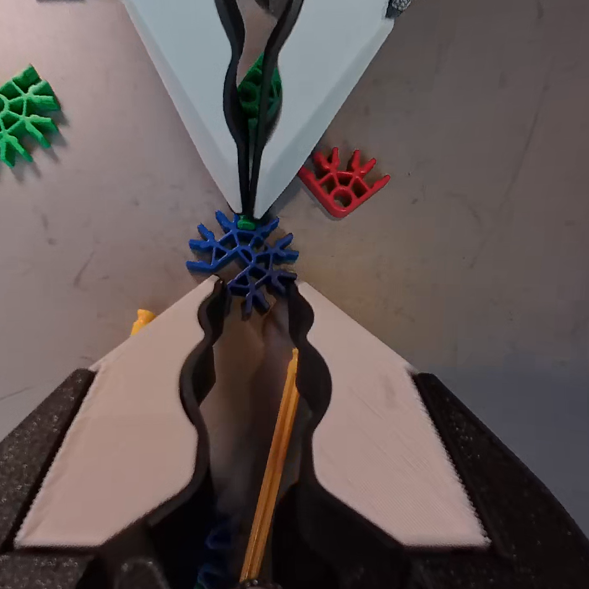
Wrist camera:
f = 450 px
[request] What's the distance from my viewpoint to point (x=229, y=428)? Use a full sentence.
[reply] Point (x=229, y=428) is at a depth of 14.5 cm.
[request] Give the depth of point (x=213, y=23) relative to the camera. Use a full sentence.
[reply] The picture puts point (x=213, y=23) at a depth of 10.5 cm.
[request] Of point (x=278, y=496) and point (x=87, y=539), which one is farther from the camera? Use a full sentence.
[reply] For point (x=87, y=539) versus point (x=278, y=496), the deeper object is point (x=278, y=496).
